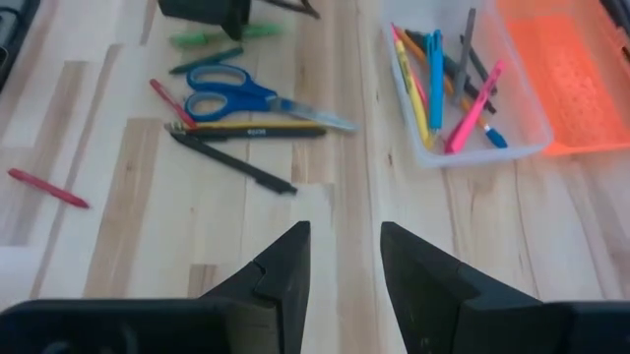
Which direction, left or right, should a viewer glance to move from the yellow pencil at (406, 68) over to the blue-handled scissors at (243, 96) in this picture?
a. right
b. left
b

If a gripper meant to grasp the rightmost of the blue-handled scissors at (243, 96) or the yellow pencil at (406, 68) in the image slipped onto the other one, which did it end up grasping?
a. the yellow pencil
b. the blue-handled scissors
b

